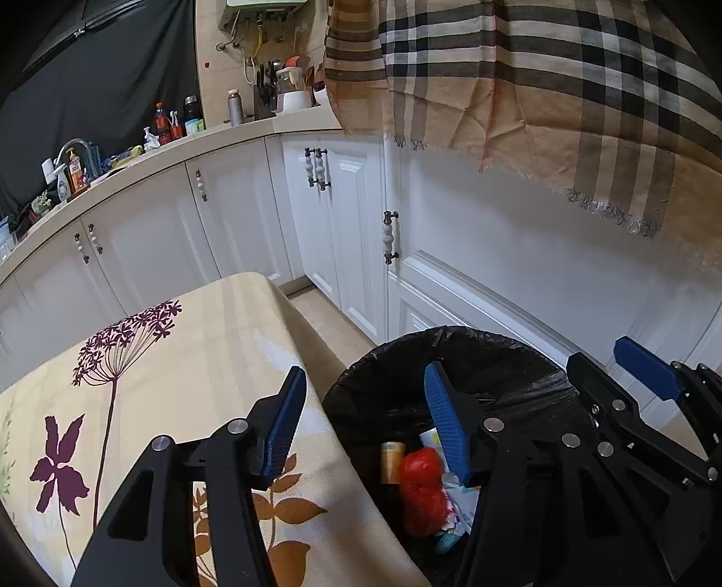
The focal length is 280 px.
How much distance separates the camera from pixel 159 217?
2.407 ft

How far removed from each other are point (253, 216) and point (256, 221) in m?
0.025

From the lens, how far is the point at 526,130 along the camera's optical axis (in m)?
0.206

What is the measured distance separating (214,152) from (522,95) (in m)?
0.922

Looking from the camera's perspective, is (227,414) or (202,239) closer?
(227,414)

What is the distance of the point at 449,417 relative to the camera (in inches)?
3.48

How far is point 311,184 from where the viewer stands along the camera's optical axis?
740mm

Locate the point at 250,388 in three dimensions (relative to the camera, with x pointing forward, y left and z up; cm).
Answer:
(17.0, 7.8, -5.8)

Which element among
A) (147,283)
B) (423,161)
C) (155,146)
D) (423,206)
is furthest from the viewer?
(155,146)

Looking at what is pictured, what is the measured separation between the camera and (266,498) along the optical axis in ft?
0.371

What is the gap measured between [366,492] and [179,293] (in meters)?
1.099

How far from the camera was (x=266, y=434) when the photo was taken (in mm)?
76

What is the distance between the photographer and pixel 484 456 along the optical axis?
6.7 centimetres

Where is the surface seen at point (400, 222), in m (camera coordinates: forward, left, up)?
(0.539, -0.071, 0.161)

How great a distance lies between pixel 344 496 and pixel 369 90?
1.652 ft

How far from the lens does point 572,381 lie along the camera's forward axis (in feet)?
0.369

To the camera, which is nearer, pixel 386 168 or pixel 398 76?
pixel 398 76

